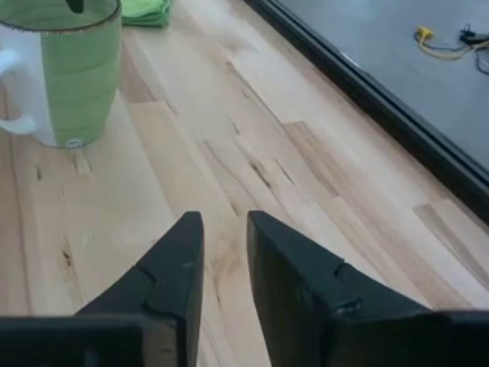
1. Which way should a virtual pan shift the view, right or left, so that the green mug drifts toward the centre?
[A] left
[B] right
A
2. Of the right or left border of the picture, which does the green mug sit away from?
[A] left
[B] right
B
